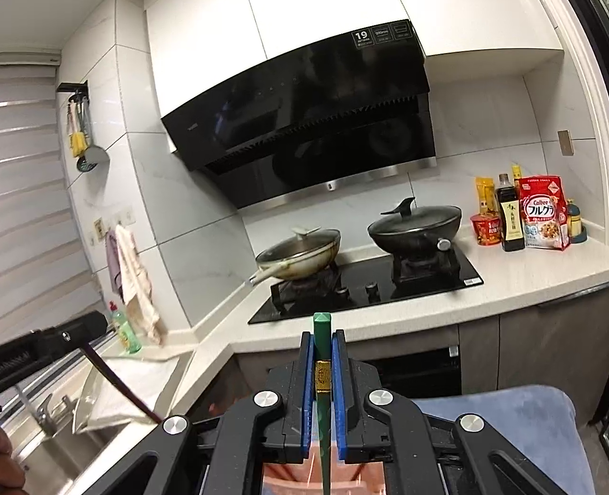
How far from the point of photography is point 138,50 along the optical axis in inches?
33.10

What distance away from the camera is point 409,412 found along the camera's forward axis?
64 millimetres

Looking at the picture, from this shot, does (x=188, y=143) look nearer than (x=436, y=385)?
No

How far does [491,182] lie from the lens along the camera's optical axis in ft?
3.33

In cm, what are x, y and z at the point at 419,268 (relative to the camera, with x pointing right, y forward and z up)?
(38.2, 92.5, -6.7)

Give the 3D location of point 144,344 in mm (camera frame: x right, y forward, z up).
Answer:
(-664, 1029, -381)

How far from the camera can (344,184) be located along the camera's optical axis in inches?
46.73

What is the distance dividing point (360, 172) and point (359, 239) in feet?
1.00

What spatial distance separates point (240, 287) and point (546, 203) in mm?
1253

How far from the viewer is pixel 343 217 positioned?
1.28 meters

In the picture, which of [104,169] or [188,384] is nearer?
[188,384]

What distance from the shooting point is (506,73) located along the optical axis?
0.85 m

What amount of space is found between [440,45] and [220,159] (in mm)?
866

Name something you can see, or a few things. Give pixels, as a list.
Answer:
- blue cloth (503,429)
- green chopstick (323,425)

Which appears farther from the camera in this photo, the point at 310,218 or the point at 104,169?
the point at 310,218

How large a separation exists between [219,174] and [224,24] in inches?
24.62

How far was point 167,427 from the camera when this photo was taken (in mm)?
60

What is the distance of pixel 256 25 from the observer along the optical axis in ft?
2.53
